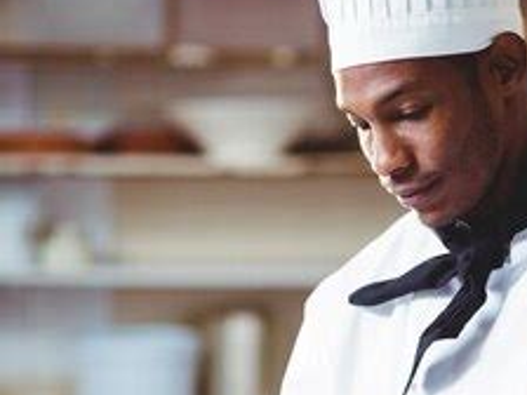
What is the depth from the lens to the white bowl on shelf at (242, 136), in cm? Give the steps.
Edge pixels: (171, 115), (313, 115)
Physical span across the line of sight ≈ 34.0 cm
Span in the image = 313 - 171 = 142 px
Focal length ≈ 2230 px
Depth = focal length × physical span / span in the image = 2230 × 34.0 / 142 = 533.9 cm
